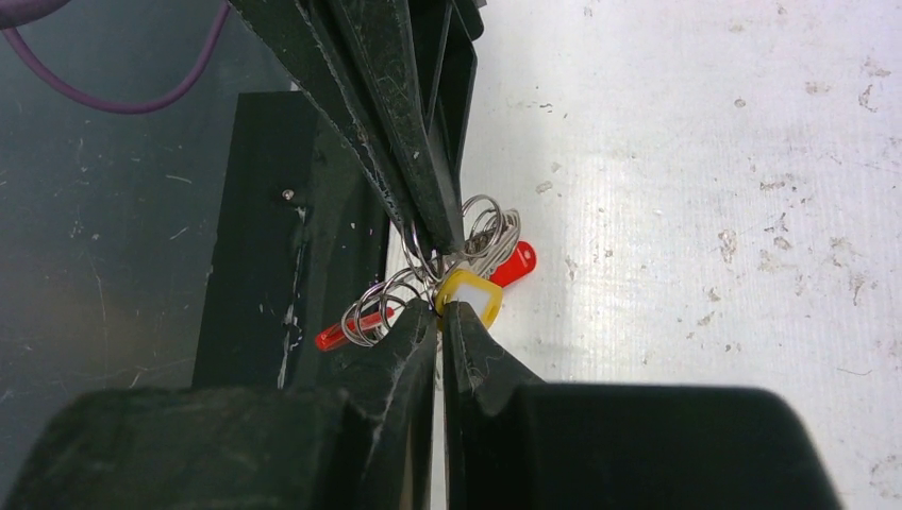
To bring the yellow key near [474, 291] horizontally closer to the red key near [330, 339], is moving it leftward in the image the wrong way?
no
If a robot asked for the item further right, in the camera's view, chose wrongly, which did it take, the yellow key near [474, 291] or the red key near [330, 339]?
the red key
